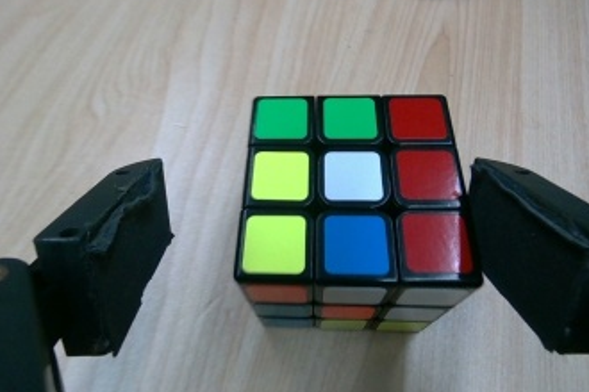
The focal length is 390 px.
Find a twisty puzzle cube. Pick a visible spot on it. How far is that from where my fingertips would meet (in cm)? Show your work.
Where the fingertips would meet: pixel (323, 197), depth ≈ 11.2 cm
Twisty puzzle cube: pixel (356, 261), depth ≈ 8.0 cm
Forward = object depth − fingertip depth = 8.0 − 11.2 = -3.2 cm
Right of the fingertips ≈ 0.4 cm
Down from the fingertips ≈ 1.3 cm
Straight-line distance = √(forward² + right² + down²) = √((-3.2)² + 0.4² + 1.3²) = 3.5 cm
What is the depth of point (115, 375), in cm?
13.1
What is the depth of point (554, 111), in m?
0.174
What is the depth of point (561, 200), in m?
0.076
